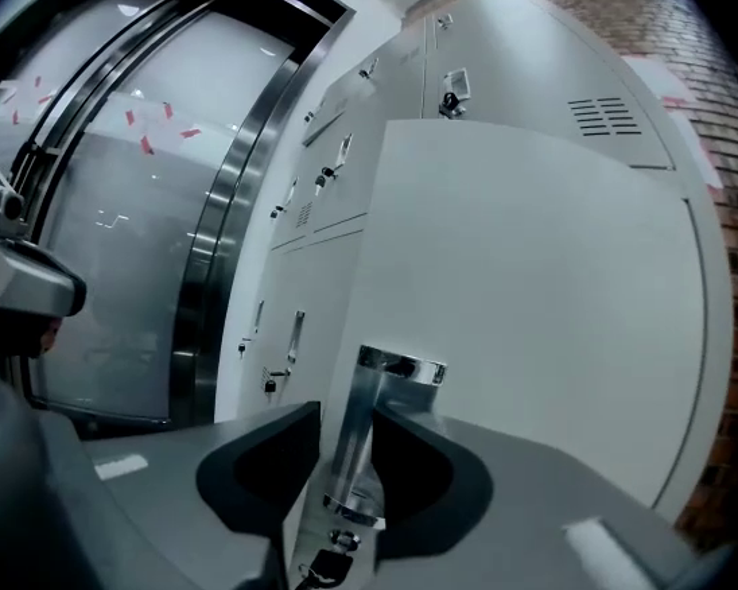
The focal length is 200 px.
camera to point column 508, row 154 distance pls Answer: approximately 175 mm
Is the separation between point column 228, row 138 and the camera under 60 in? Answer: yes
